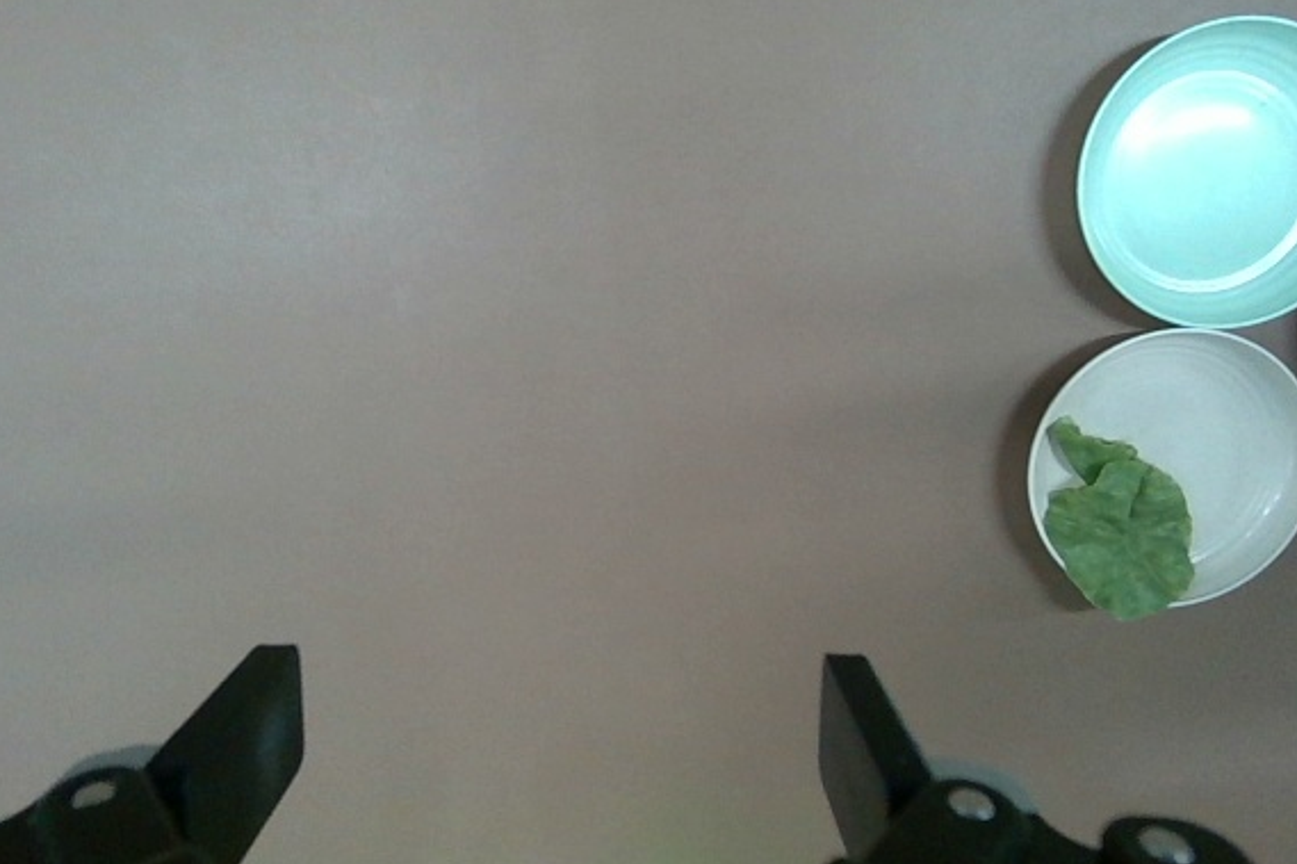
Let's figure out how wide the leaf is. I need it in cm. Roughly is fine. Don't use digits.
=> eleven centimetres
Depth of the empty mint-green plate from the viewer? I need it in cm. Roughly is fine. Don't use digits.
=> fifty-eight centimetres
